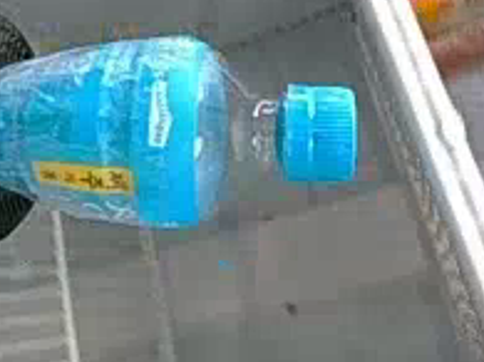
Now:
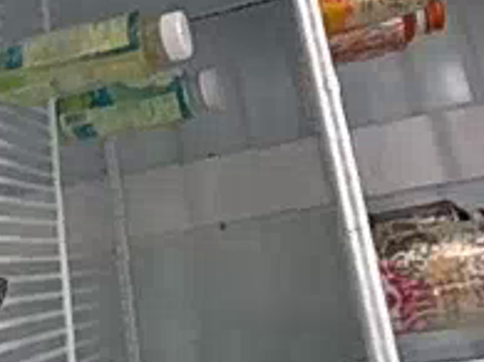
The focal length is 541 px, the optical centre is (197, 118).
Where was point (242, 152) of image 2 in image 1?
[305, 210]
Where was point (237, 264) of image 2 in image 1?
[315, 358]
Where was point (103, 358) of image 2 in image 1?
out of view
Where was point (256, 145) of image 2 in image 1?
[323, 197]
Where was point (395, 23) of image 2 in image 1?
out of view
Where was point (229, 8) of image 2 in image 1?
[270, 31]
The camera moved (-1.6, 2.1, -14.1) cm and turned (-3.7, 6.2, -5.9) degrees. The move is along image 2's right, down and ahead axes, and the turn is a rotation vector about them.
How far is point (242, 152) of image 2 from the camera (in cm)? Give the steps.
Match in image 1: (305, 210)
Lens distortion: small
With the camera's turn undone = (305, 210) rotated by (3.7, -6.2, 5.9) degrees = (237, 181)
Shift in y = 181 - 152 = 29 px
Pixels from centre = 181 - 118 = 63 px
Depth = (focal length * move down - pixels from centre * move ahead) / shift = (541 * 2.1 - 63 * (-14.1)) / 29 = (1136.1 - (-888.3)) / 29 = 2024.4 / 29 = 69.8 cm
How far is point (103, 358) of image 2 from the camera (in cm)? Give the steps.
Match in image 1: out of view, so can't triangulate
Depth ~ 62.6 cm
